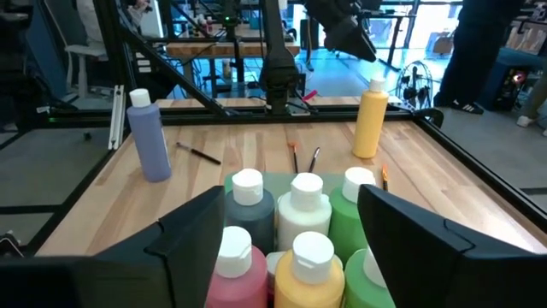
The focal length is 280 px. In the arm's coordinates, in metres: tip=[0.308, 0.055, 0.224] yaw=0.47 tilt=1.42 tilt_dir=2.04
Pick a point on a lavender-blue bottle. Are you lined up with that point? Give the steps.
Lavender-blue bottle: pixel (143, 112)
Spot straight below the gripper: below the picture
Offset right in the picture ≈ -0.218 m
Offset up in the picture ≈ 0.326 m
Picture right, in the arm's axes = (cos(yaw), sin(yaw)) = (cos(0.47), sin(0.47)) = (0.892, 0.453)
Picture up, in the arm's axes = (-sin(yaw), cos(yaw)) = (-0.453, 0.892)
Move = offset right · picture right + offset up · picture up = -0.218 · (0.892, 0.453) + 0.326 · (-0.453, 0.892) = (-0.342, 0.192) m
Goal = tip + move = (0.308, 0.055) + (-0.342, 0.192) = (-0.034, 0.247) m
Length of the move = √((-0.342)² + 0.192²) = 0.392 m
Lined up (within 0.02 m)? 0.392 ≥ 0.02, so no
